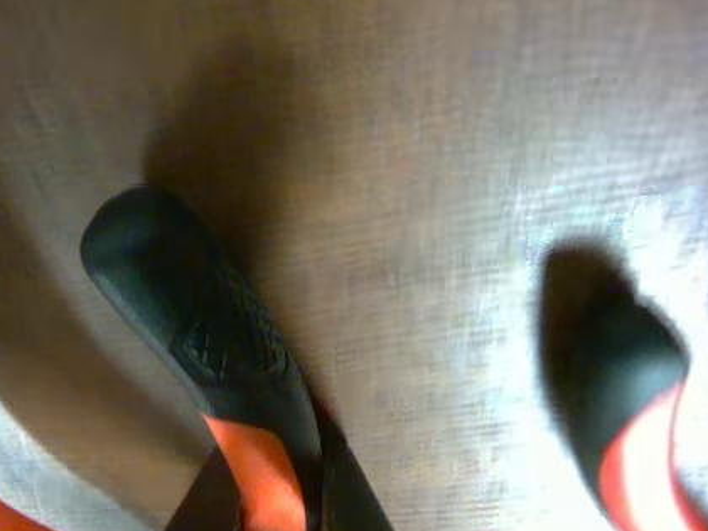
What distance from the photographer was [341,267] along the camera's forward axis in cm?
7.6

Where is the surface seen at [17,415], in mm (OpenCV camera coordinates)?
(-59, 27, 89)

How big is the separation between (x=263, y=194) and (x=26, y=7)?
0.03 metres

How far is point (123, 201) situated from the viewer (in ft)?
0.21

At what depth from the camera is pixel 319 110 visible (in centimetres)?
6.4

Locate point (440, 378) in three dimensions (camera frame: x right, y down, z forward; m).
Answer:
(0.013, 0.017, 0.087)

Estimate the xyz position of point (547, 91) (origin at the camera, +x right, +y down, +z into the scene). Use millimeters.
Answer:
(21, -19, 65)

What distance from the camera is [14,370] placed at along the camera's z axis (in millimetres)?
84

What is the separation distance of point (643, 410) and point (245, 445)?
0.05 meters

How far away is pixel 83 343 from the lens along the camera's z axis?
0.08m

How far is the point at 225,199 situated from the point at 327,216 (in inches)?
0.53

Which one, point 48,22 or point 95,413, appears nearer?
point 48,22

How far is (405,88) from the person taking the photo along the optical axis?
0.209ft

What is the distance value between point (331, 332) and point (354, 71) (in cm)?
3.7

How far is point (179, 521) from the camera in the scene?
6.3cm

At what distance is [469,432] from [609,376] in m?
0.03

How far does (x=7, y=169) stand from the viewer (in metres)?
0.07

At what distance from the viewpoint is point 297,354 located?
8.3 centimetres

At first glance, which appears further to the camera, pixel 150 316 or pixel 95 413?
pixel 95 413
